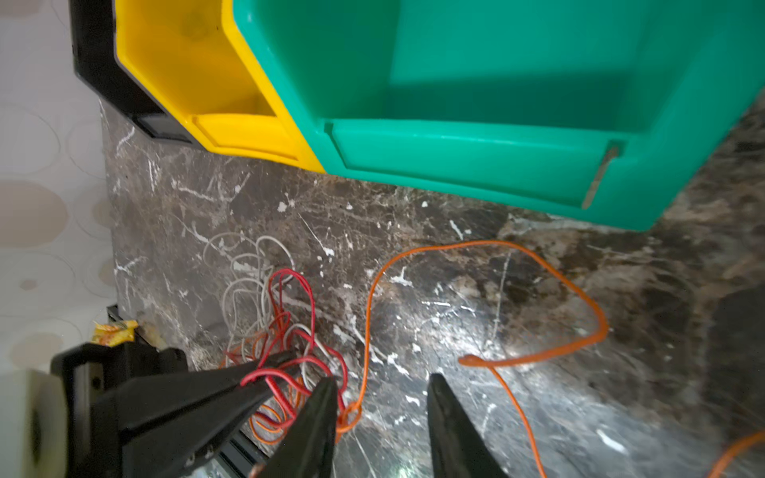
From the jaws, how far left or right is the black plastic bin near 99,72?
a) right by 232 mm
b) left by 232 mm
b)
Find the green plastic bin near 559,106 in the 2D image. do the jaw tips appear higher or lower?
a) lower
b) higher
a)
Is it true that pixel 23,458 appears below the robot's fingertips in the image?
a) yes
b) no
a)
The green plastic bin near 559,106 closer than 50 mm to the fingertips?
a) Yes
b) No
b)
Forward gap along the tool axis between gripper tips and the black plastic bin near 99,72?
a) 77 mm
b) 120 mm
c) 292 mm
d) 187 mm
d)
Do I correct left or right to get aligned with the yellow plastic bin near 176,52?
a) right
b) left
b)
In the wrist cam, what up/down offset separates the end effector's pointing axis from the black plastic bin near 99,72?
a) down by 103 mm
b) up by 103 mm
b)
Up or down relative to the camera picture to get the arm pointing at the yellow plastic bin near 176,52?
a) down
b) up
b)
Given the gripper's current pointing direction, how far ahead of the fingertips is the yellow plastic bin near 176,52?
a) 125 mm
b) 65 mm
a)
